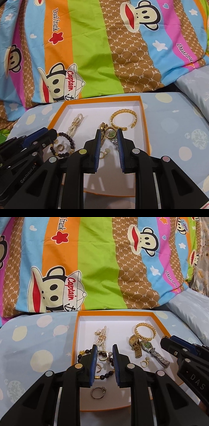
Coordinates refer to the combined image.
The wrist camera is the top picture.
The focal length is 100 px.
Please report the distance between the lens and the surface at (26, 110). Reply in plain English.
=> Its depth is about 0.452 metres.
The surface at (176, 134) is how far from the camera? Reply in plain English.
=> Estimated at 0.153 metres.
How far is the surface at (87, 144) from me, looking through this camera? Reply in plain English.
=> 0.093 metres from the camera.
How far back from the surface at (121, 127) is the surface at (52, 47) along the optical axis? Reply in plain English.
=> Estimated 0.141 metres.
